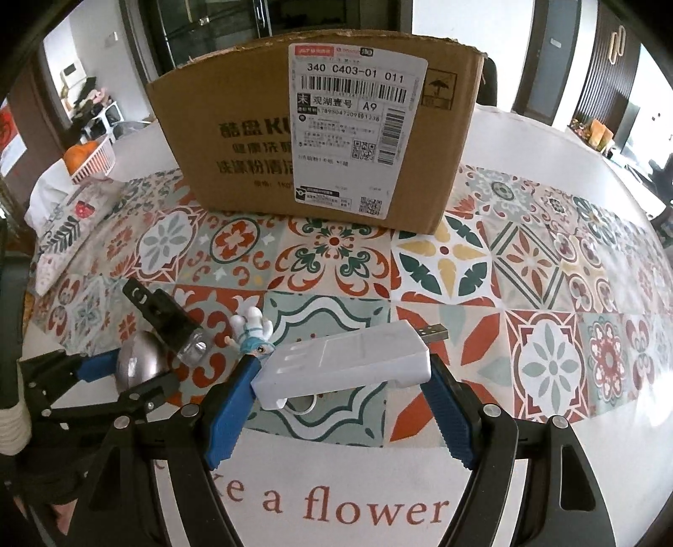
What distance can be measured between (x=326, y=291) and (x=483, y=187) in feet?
0.71

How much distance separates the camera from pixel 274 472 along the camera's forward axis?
0.13 metres

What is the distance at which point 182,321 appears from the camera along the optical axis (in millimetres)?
157

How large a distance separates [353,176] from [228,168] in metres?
0.10

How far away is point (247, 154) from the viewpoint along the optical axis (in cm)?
16.7

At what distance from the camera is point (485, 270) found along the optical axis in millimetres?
192

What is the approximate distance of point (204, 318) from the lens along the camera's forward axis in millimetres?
184

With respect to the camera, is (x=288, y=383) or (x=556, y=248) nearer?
(x=288, y=383)

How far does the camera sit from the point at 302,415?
148 millimetres

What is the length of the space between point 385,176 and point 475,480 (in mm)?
171

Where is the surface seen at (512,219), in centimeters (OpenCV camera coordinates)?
(18.0, -7.4, 22.1)

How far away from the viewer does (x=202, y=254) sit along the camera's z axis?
0.21 m

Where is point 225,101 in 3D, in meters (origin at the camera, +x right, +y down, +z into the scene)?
(-0.077, -0.126, 0.127)

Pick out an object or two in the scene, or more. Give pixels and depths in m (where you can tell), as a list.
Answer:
- patterned tile-print cloth (547, 269): 0.190 m
- strawberry-print cushion (67, 227)
- slatted dark wall panel (610, 63)
- desk (526, 139): 0.324 m

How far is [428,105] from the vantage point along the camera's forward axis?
4.35 inches

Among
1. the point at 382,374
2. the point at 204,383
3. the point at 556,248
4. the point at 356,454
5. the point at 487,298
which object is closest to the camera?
the point at 382,374

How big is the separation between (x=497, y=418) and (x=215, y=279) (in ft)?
0.69
